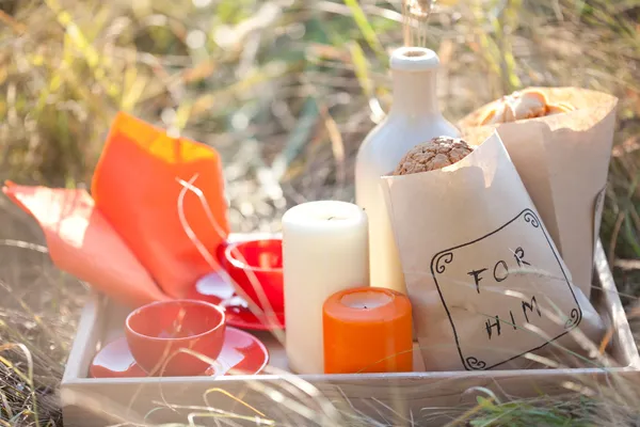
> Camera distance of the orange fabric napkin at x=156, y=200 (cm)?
Approximately 128.4 cm.
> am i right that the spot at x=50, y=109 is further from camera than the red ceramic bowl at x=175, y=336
yes
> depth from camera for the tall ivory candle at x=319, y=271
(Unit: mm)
Roughly 1101 mm from the viewpoint.
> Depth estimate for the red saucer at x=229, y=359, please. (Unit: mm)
1144 mm from the camera.
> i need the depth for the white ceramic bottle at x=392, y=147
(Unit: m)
That's 1.153 m.
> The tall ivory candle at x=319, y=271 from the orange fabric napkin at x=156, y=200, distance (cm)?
About 24.4 cm apart.
